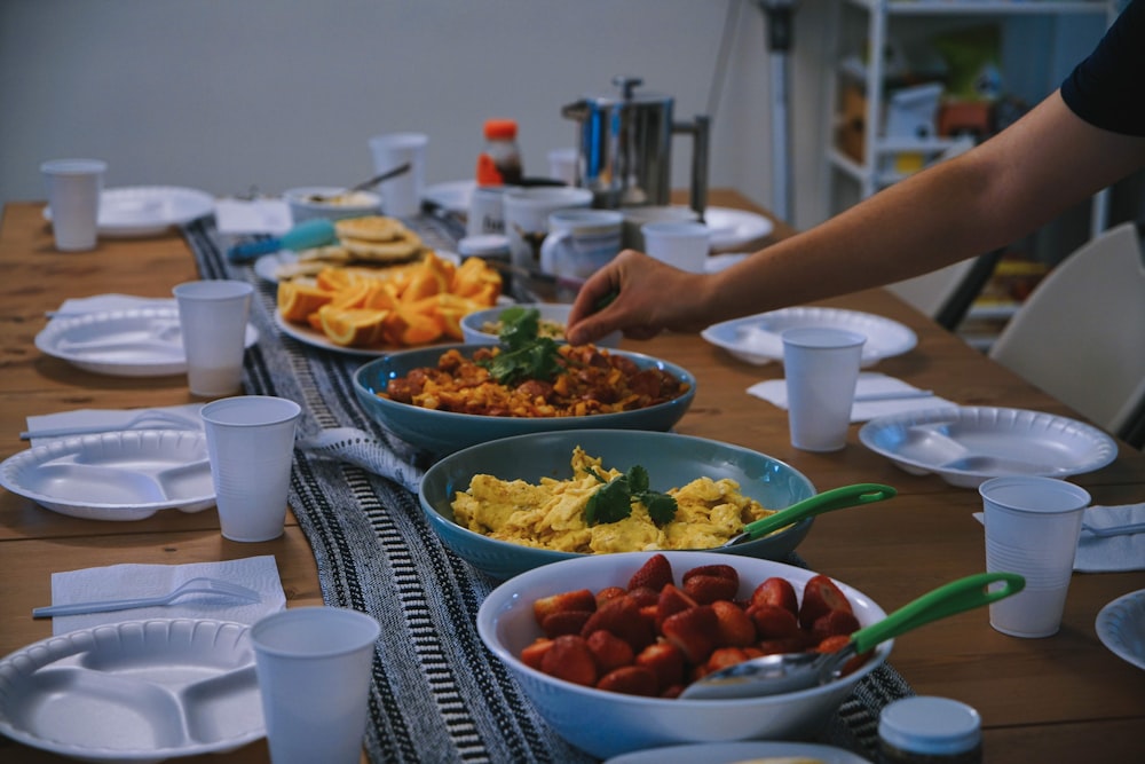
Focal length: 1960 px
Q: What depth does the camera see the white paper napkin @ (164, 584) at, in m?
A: 1.46 m
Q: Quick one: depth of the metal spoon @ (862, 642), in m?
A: 1.23 m
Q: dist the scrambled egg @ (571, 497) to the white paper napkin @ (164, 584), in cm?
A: 31 cm
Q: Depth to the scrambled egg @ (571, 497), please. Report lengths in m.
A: 1.48 m
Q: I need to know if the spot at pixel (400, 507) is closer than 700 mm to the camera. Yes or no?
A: no
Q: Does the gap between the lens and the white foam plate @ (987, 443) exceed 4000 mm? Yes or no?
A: no
